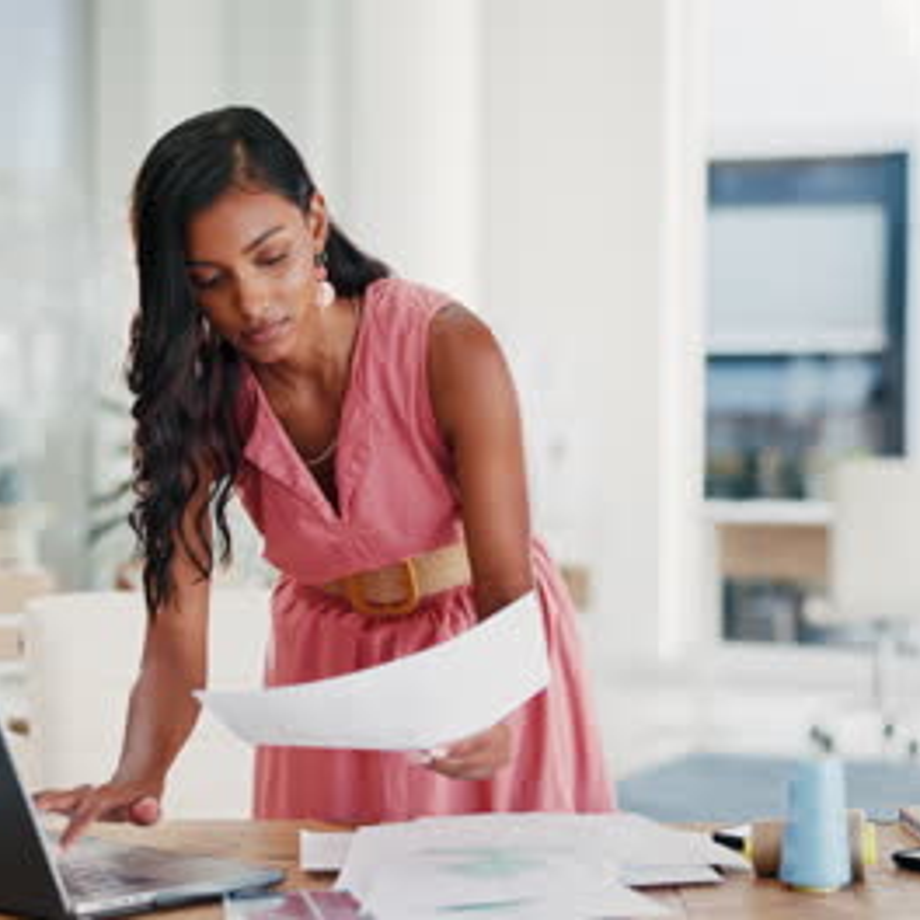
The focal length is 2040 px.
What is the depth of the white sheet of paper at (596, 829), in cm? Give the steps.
Opposite edges: (429, 818), (738, 868)
Real size ≈ 25.3 cm
Size in the image = sqrt((738 - 429)^2 + (868 - 818)^2) = 313 px
Depth = focal length * real size / size in the image = 2040 * 25.3 / 313 = 164.9 cm
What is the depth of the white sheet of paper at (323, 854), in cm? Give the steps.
Opposite edges: (298, 851), (349, 851)
Real size ≈ 4.2 cm
Size in the image = 349 - 298 = 51 px
Depth = focal length * real size / size in the image = 2040 * 4.2 / 51 = 168.0 cm
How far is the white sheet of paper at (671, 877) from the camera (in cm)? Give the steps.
Opposite edges: (620, 876), (721, 876)
Real size ≈ 7.7 cm
Size in the image = 721 - 620 = 101 px
Depth = focal length * real size / size in the image = 2040 * 7.7 / 101 = 155.5 cm
